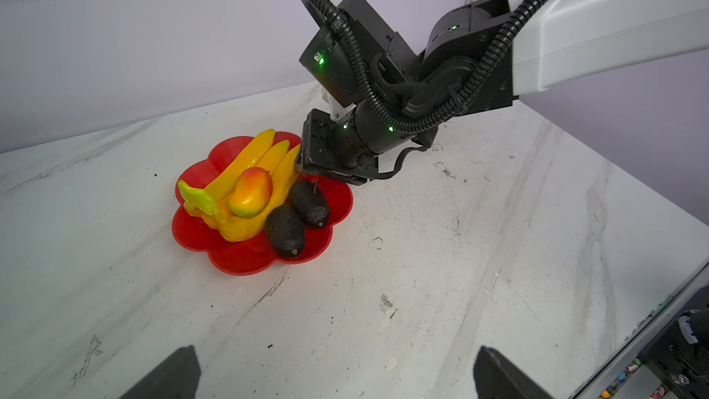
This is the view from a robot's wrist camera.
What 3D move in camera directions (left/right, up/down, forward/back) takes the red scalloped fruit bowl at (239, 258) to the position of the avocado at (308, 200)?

Right: 8.9cm, up: 7.3cm, forward: 2.5cm

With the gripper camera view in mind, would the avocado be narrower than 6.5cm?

Yes

